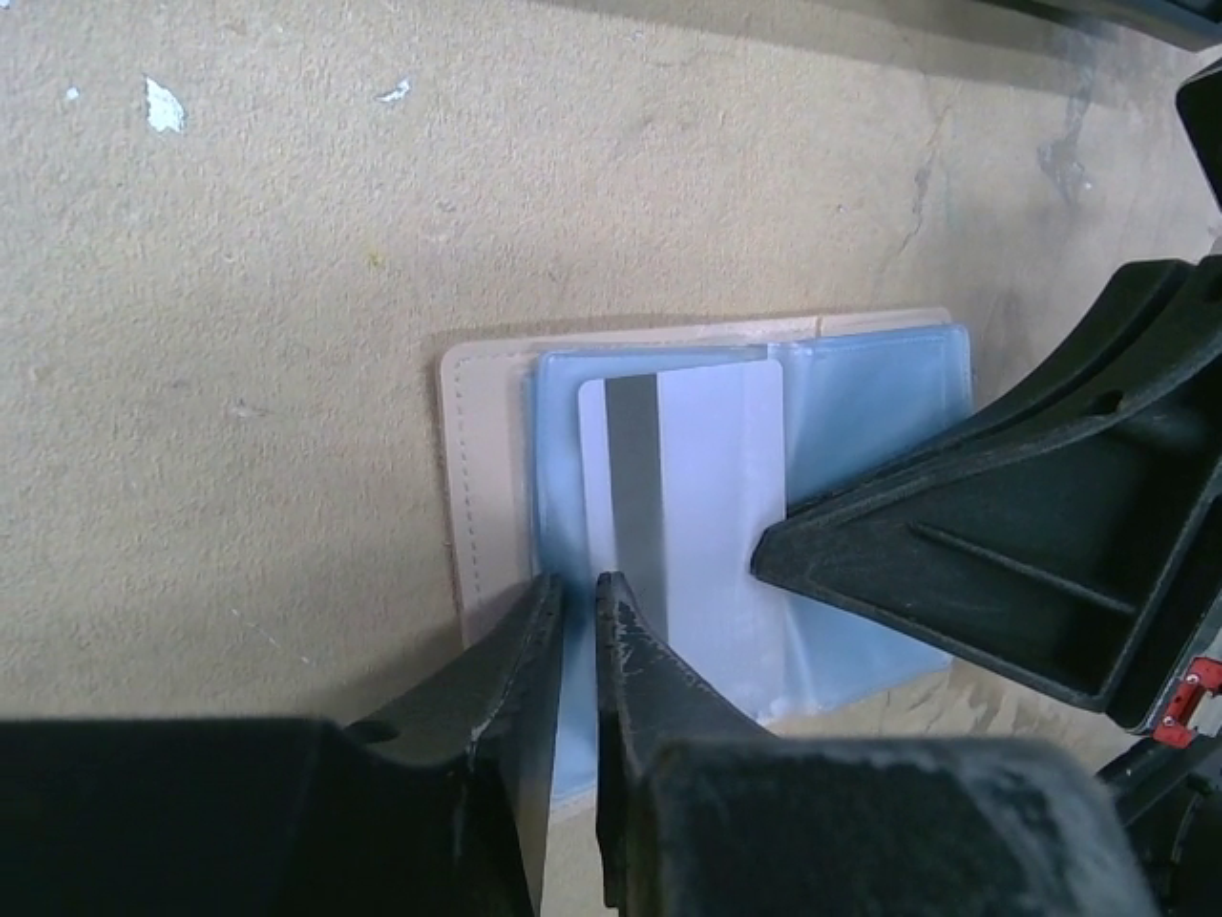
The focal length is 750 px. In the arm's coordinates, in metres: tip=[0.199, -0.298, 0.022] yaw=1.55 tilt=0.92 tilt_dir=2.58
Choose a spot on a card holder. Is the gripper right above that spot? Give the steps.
Card holder: at (869, 392)
Going straight down, the gripper lands at: (553, 579)
Error right in the picture ≈ 0.088 m
Error up in the picture ≈ 0.041 m
Picture right, in the arm's axes = (cos(yaw), sin(yaw)) = (cos(1.55), sin(1.55)) = (0.021, 1.000)
Picture up, in the arm's axes = (-sin(yaw), cos(yaw)) = (-1.000, 0.021)
Move = error right × picture right + error up × picture up = 0.088 × (0.021, 1.000) + 0.041 × (-1.000, 0.021) = (-0.039, 0.089) m
Target = tip + move = (0.199, -0.298) + (-0.039, 0.089) = (0.160, -0.209) m
Distance to move = √((-0.039)² + 0.089²) = 0.097 m
Lined up (within 0.02 m)? 0.097 ≥ 0.02, so no
